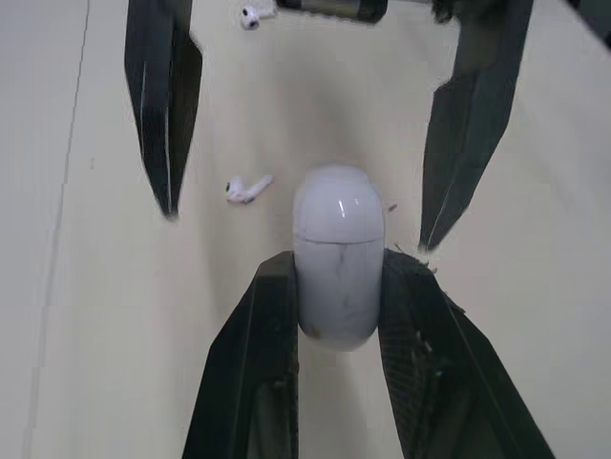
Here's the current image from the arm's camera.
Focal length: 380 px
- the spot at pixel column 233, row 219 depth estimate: 22 centimetres
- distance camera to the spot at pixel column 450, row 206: 10 centimetres
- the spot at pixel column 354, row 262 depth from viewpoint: 8 centimetres
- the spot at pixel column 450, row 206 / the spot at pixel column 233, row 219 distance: 15 centimetres
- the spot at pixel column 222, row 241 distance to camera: 22 centimetres
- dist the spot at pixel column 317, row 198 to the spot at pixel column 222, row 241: 15 centimetres
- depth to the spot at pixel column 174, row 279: 21 centimetres
